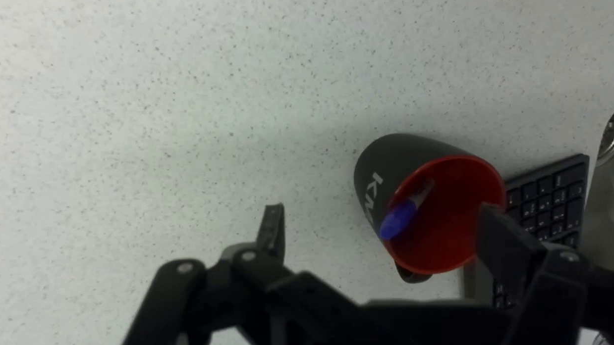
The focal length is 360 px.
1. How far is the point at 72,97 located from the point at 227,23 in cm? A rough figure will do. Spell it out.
Twelve centimetres
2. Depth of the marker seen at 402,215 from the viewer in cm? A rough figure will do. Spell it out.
Twenty-one centimetres
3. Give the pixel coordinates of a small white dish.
Not found
